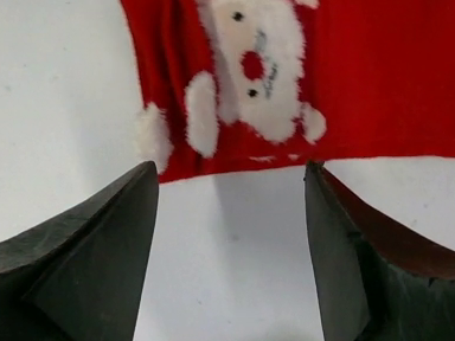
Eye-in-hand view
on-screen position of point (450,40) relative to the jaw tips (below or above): Above.
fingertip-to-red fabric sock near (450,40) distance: 9.2 cm.
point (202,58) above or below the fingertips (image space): Above.
